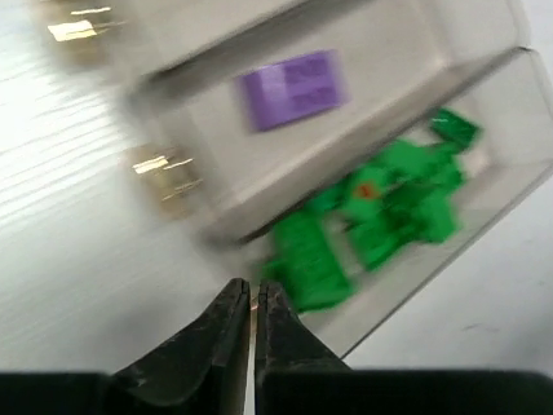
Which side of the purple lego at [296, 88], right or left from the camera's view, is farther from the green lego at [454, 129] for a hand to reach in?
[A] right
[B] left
[B] left
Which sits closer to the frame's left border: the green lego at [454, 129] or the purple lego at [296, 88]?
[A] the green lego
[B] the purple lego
[B] the purple lego
